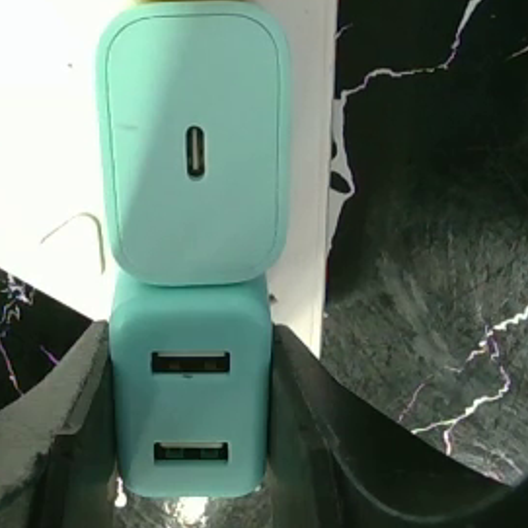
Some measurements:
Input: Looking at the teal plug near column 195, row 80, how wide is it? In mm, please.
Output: 27
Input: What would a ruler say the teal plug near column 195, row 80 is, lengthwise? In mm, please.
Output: 43
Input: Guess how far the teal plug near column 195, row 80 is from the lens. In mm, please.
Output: 105
